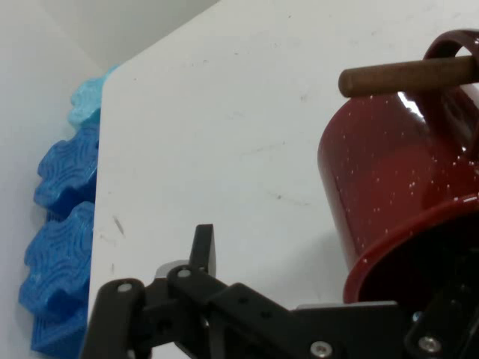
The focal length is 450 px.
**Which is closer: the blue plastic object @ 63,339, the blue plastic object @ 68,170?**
The blue plastic object @ 63,339.

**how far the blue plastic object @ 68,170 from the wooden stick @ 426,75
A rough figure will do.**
530 millimeters.

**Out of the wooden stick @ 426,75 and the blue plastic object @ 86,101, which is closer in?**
The wooden stick.

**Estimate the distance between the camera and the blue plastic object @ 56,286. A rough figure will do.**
485 millimeters.

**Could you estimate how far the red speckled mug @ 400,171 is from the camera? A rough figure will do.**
172 millimeters.

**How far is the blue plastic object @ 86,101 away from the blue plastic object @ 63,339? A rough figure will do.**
375 millimeters.

